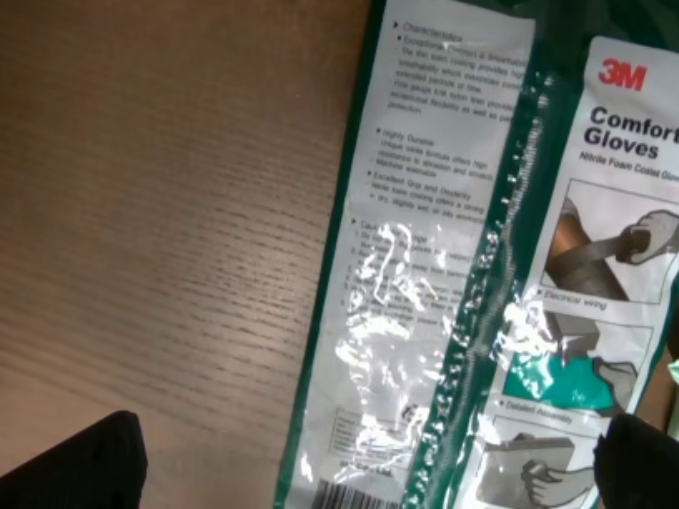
Which way in the image should the gripper move, vertically, to close in on the package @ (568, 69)? Reply with up or down.
up
Is the package right of the claw?
yes
i'm wondering: would 6.1 cm forward leave the fingertips short of the package?
yes
